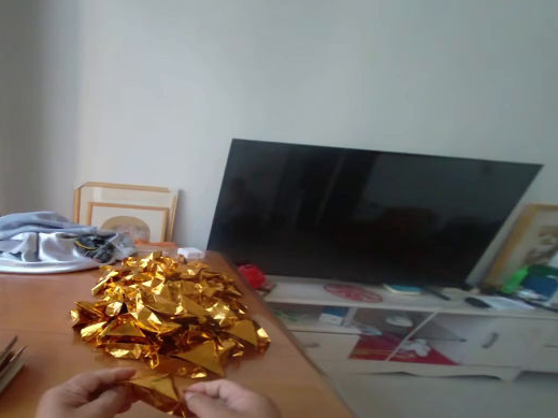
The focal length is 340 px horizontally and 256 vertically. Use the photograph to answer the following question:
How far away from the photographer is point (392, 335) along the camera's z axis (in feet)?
6.26

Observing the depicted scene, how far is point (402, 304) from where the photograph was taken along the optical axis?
1782mm

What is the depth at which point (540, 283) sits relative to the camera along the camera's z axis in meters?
2.25

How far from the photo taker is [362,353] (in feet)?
5.62

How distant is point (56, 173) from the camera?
57.50 inches

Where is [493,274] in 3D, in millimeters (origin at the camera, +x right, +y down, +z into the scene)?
(1047, 491, 2252)

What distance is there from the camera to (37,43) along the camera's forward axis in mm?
1387

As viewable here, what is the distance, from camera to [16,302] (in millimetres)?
1190

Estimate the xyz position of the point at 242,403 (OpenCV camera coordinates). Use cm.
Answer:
(-2.2, 23.2, 28.3)

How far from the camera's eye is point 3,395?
0.946ft

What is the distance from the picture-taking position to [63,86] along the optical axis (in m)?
1.49
